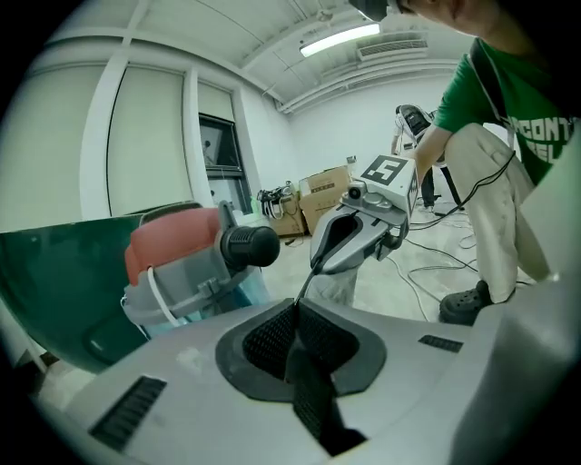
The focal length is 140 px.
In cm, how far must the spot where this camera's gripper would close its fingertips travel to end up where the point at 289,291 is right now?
61.1

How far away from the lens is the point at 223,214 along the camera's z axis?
19.8 cm

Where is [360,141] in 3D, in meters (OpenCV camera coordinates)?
(1.296, -1.761, 2.159)

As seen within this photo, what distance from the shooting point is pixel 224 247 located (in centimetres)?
17.5

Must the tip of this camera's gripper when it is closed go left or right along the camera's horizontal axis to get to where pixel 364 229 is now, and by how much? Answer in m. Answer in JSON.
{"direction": "right", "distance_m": 0.084}

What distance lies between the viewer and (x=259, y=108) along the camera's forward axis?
182.5 cm

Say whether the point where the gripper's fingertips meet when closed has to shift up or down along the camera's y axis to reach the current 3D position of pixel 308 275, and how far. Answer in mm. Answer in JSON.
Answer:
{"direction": "down", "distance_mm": 190}

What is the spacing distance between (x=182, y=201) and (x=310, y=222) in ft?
4.392

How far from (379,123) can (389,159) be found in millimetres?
3004

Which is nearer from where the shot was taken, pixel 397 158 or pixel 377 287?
pixel 397 158

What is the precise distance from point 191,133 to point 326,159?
93.30 inches

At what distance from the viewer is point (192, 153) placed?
106.6cm

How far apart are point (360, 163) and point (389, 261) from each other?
2357mm

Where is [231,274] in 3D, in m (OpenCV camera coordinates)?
(-0.088, 0.059, 0.184)

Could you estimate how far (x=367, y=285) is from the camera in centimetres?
54.6

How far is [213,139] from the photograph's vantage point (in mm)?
1482

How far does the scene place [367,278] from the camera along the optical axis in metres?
0.593

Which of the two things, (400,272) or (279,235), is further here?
(279,235)

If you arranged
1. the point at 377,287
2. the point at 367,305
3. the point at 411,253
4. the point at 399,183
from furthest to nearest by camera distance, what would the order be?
the point at 411,253 → the point at 377,287 → the point at 367,305 → the point at 399,183

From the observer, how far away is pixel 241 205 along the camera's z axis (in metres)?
1.920

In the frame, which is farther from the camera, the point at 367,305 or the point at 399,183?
the point at 367,305

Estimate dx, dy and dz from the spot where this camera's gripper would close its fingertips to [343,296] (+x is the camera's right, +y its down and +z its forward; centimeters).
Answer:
(5.4, 2.2, 4.2)

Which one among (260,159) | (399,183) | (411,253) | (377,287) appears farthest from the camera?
(260,159)

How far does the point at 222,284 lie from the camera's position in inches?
6.73

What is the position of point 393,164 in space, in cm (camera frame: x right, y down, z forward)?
(13.9, -9.5, 15.3)

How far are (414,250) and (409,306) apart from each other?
465mm

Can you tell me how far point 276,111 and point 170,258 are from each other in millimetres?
3318
